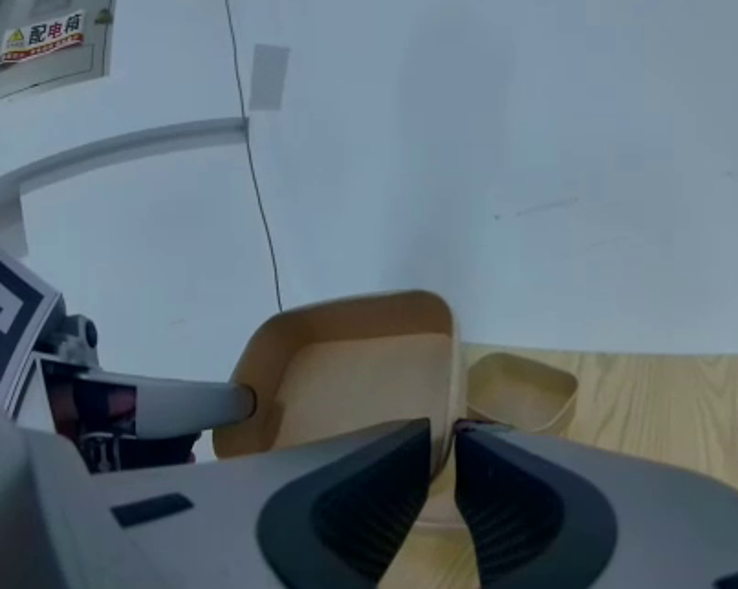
depth check: the spot at (222, 72) vs the spot at (460, 264), which is farther
spot at (222, 72)
depth check: the spot at (222, 147) vs the spot at (365, 143), which is farther
spot at (222, 147)
depth check: the spot at (231, 130) vs the spot at (438, 331), which is farther
spot at (231, 130)
Could you estimate how far the spot at (517, 165) is from the camera (inches)? Number only.
13.3
Give an estimate of the distance between the spot at (365, 143) and the spot at (460, 264). Measure in inches. Number only.
13.1
Can you measure the spot at (517, 165) to the spot at (222, 72) (inches)? Number only.
33.7
Find the real distance, not the image one, between the spot at (222, 147) and the spot at (438, 331). Measure in inches. Number only.
34.7
